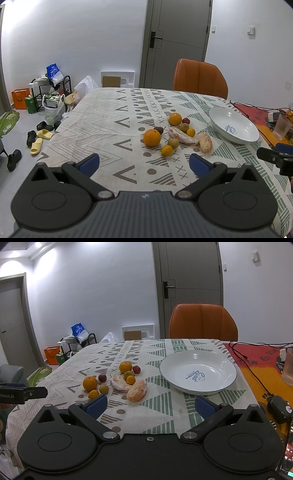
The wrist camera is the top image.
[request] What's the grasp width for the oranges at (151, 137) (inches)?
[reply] 1.6in
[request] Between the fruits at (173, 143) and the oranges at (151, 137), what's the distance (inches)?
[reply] 2.1in
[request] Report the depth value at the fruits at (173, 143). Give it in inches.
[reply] 12.3in
